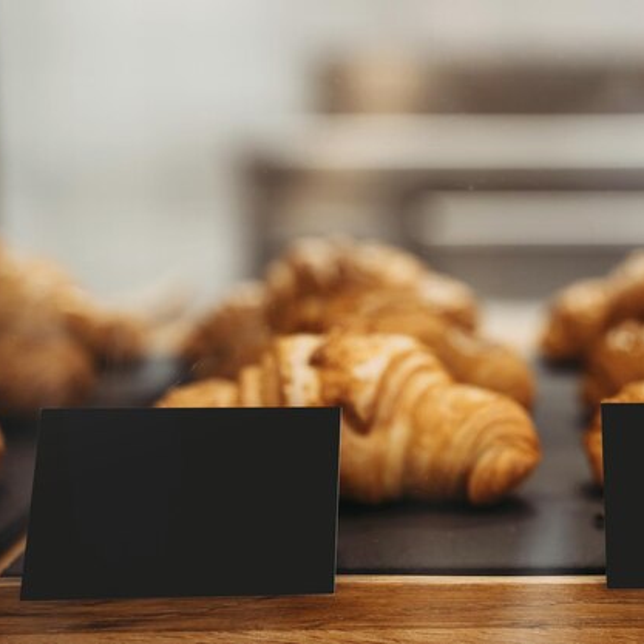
Straight-line distance, the croissant at 389,417 to the folded black card at 184,504: 9.8 centimetres.
The estimated depth of the folded black card at 184,504 from the camera is 40.5 centimetres.
From the viewpoint of this photo, pixel 257,505 is 40.5 centimetres away.
The croissant at 389,417 has a depth from the camera of 48.1 centimetres.
In camera coordinates, pixel 522,448 has a depth of 49.3 centimetres.
In the real scene, pixel 216,511 and pixel 522,448 are separated by 13.2 centimetres, point to point.
